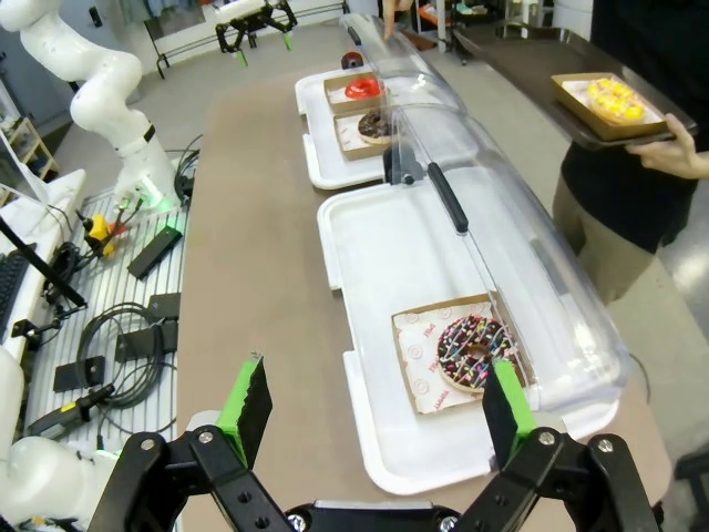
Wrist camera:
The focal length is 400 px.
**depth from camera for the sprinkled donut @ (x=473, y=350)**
43.9 centimeters

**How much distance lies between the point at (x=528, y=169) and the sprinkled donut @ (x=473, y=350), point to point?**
175.1 centimeters

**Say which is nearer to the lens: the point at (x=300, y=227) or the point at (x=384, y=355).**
the point at (x=384, y=355)

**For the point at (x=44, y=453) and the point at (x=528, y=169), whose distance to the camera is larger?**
the point at (x=528, y=169)

